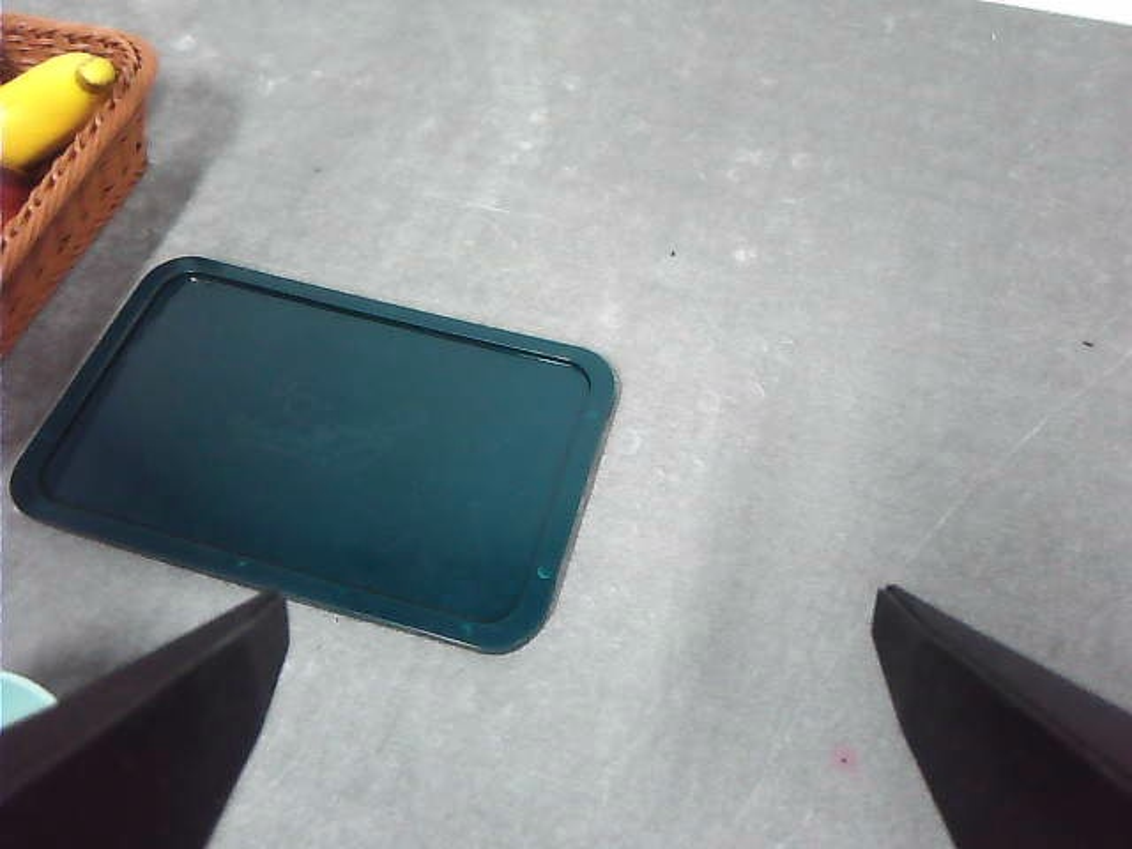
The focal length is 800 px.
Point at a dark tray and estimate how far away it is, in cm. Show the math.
Location: (356, 455)
Edge pixels: (77, 374), (577, 511)
Apparent span = sqrt((577 - 77)^2 + (511 - 374)^2) = 518 px
Real span: about 27.0 cm
Depth = focal length * real span / apparent span = 800 * 27.0 / 518 = 41.7 cm
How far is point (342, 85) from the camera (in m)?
0.537
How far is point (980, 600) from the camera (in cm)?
36.2
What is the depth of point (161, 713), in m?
0.092
